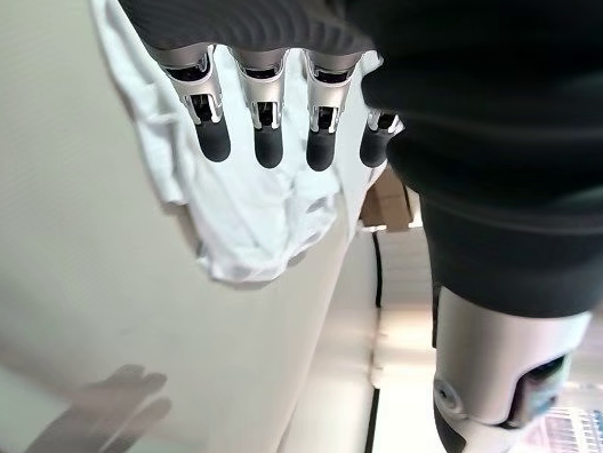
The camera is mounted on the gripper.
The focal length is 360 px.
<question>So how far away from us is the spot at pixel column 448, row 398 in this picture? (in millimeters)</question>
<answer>Around 83mm.</answer>
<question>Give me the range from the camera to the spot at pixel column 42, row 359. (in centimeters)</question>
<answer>Roughly 28.4cm from the viewpoint.</answer>
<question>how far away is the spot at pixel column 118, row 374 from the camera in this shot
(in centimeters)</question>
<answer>About 31.0cm from the camera.</answer>
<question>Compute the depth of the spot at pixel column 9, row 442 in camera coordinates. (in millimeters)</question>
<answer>That's 307mm.</answer>
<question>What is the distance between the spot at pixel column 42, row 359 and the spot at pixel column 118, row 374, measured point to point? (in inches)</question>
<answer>roughly 2.4in</answer>
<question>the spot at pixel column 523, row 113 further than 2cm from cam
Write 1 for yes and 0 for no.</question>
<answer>1</answer>
